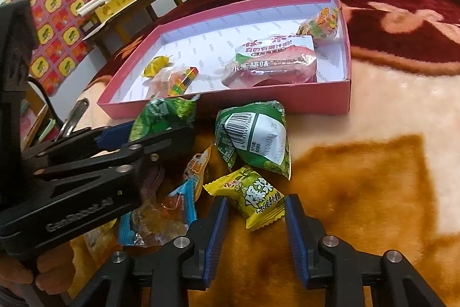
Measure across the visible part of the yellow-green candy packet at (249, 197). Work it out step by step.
Real span ~ 3.9 cm
Endpoints: (225, 175), (275, 221)
Apparent span = sqrt((275 - 225)**2 + (221 - 175)**2) = 68 px
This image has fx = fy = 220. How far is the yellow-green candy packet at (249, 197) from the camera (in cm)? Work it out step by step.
Depth = focal length * real span / apparent span = 220 * 3.9 / 68 = 12.6 cm
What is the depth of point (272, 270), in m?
0.10
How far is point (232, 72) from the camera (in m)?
0.15
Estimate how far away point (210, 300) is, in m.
0.10
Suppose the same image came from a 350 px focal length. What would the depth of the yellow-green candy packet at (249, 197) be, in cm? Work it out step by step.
Depth = focal length * real span / apparent span = 350 * 3.9 / 68 = 20.1 cm
